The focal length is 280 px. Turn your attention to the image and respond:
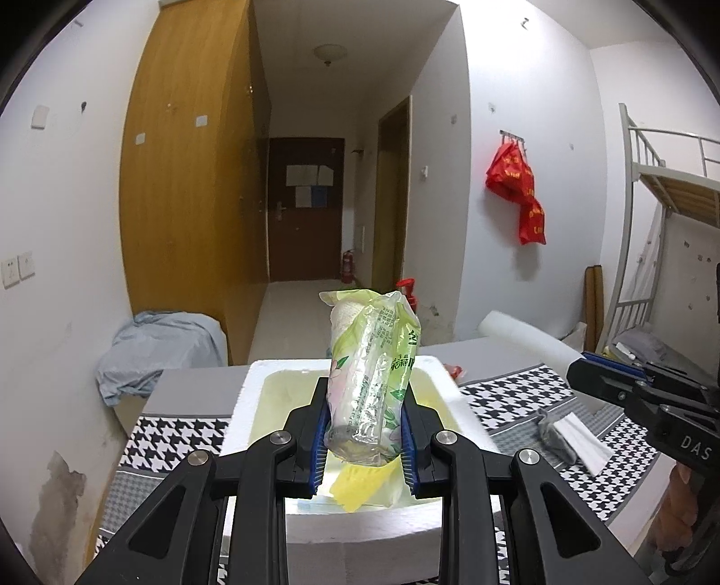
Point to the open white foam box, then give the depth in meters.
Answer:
(252, 404), 0.190 meters

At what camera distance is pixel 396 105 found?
1.982m

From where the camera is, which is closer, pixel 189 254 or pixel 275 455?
pixel 275 455

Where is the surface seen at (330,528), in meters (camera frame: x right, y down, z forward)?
(-0.016, 0.105, 0.104)

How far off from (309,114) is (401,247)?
2511 millimetres

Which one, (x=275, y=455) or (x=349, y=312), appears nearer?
(x=275, y=455)

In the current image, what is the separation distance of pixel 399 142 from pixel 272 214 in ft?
6.523

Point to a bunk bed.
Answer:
[666,188]

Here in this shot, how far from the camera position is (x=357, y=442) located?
0.083m

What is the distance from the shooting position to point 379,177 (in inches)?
102.17

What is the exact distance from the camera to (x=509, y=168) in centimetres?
117.1

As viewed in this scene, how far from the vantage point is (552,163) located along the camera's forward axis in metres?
1.322

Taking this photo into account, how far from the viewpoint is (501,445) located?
33.6 centimetres

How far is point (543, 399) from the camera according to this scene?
16.82 inches

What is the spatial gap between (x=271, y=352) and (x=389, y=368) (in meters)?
2.074

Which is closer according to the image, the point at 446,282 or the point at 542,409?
the point at 542,409

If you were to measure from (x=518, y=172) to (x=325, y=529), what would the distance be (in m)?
1.593

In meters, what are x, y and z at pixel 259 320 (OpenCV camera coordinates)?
(-0.998, 0.071, 2.564)

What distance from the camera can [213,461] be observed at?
65 millimetres
